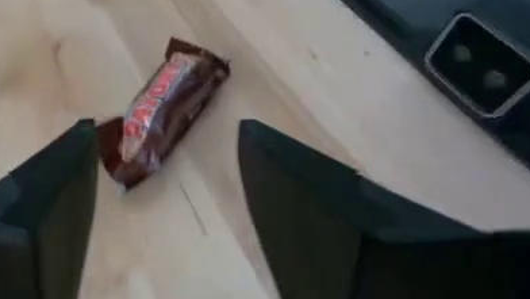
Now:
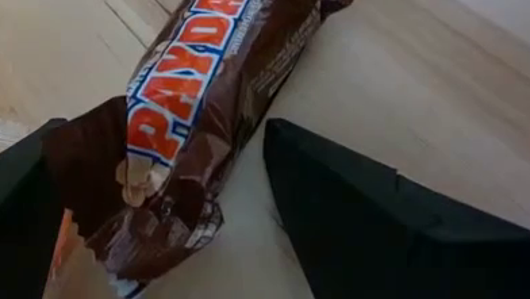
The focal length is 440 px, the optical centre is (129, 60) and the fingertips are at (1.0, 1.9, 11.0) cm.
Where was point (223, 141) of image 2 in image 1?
[163, 137]
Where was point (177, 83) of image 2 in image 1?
[144, 111]
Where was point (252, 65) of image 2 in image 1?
[175, 105]
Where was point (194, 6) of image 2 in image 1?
[157, 75]
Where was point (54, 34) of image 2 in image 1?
[101, 79]
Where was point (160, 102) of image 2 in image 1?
[137, 118]
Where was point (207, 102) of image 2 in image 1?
[154, 120]
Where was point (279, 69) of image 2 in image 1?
[189, 104]
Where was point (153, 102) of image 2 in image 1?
[134, 118]
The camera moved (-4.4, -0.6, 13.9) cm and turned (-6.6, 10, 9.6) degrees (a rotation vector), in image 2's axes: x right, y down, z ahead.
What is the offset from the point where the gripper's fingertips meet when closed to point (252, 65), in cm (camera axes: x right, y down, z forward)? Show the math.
Match in image 1: (175, 105)
Lens distortion: small
Corrected for the turn = (175, 105) rotated by (6.6, -10, -9.6) degrees = (101, 52)
Shift in x = 101 - 252 = -151 px
Pixels from centre = 101 - 129 = -28 px
Depth = (focal length * move right - pixels from centre * move ahead) / shift = (440 * (-4.4) - (-28) * 13.9) / (-151) = (-1936 - (-389.2)) / (-151) = -1546.8 / (-151) = 10.2 cm
Right of the camera = (x - centre x) * depth / focal length = (252 - 129) * 10.2 / 440 = 2.9 cm
Down from the camera = (y - centre y) * depth / focal length = (65 - 60) * 10.2 / 440 = 0.1 cm
Offset = (right, down, depth) - fingertips = (2.9, 0.1, 10.2) - (1.0, 1.9, 11.0) = (1.9, -1.8, -0.8) cm
Would the fingertips close on that exact spot? no
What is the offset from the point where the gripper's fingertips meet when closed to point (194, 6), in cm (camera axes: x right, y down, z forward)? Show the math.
Match in image 1: (157, 75)
Lens distortion: small
Corrected for the turn = (157, 75) rotated by (6.6, -10, -9.6) degrees = (78, 26)
Shift in x = 78 - 194 = -116 px
Pixels from centre = 78 - 129 = -51 px
Depth = (focal length * move right - pixels from centre * move ahead) / shift = (440 * (-4.4) - (-51) * 13.9) / (-116) = (-1936 - (-708.9)) / (-116) = -1227.1 / (-116) = 10.6 cm
Right of the camera = (x - centre x) * depth / focal length = (194 - 129) * 10.6 / 440 = 1.6 cm
Down from the camera = (y - centre y) * depth / focal length = (6 - 60) * 10.6 / 440 = -1.3 cm
Offset = (right, down, depth) - fingertips = (1.6, -1.3, 10.6) - (1.0, 1.9, 11.0) = (0.6, -3.2, -0.4) cm
Would the fingertips close on that exact spot? no
